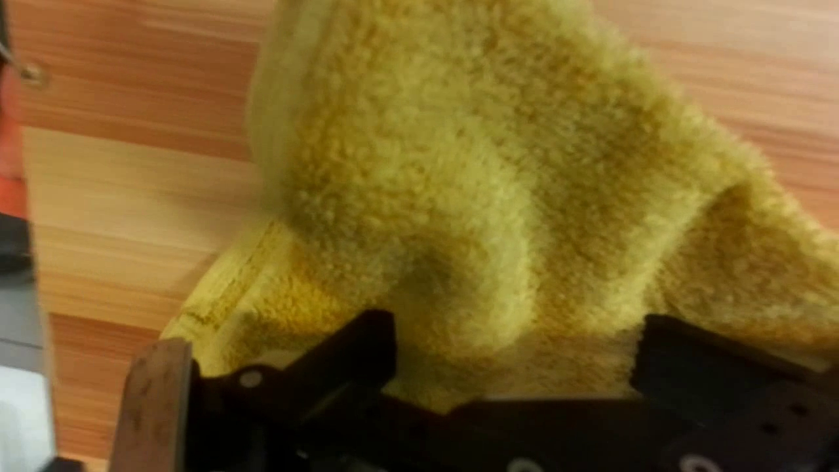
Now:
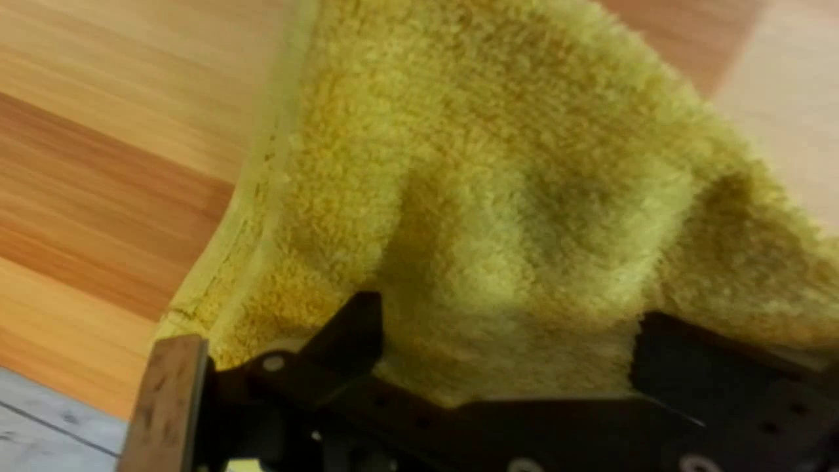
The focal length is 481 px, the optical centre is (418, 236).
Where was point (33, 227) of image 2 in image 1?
hidden
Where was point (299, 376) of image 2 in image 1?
on the gripper
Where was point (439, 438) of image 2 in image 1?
on the gripper
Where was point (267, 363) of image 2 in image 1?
on the gripper
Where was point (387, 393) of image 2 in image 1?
on the gripper
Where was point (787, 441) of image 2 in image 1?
on the gripper
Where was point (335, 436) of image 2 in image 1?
on the gripper
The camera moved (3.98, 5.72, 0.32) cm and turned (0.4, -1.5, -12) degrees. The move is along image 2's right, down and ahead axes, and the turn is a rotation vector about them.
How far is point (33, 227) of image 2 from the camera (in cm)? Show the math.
Match in image 1: hidden, so can't triangulate
Estimated depth ≈ 16.7 cm
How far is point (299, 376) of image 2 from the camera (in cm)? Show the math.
Match in image 1: it moves with the camera, so can't triangulate
Estimated depth ≈ 9.9 cm
